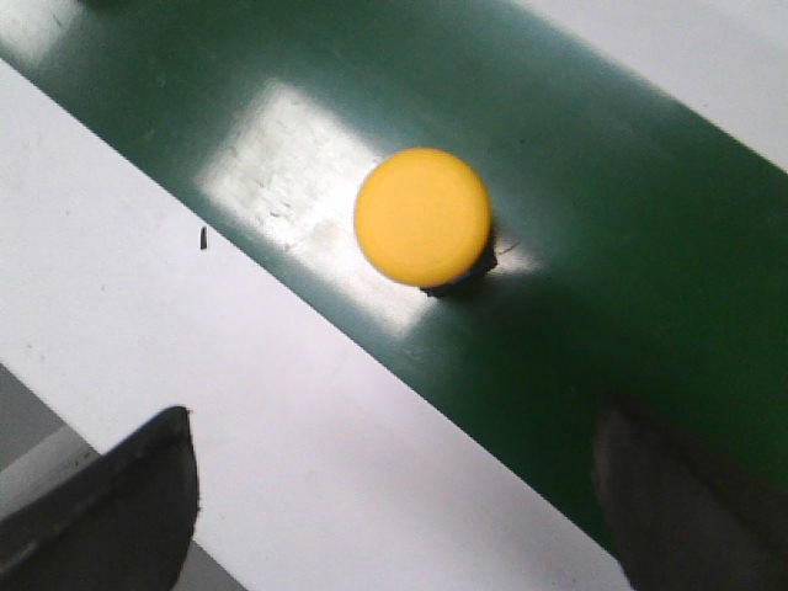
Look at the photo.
[request] How far does the yellow button lie from the point of view of this shot?
[reply] 16 centimeters
[request] Which vertical way does the arm shift, in its camera's picture, to aim straight at the yellow button?
[reply] up
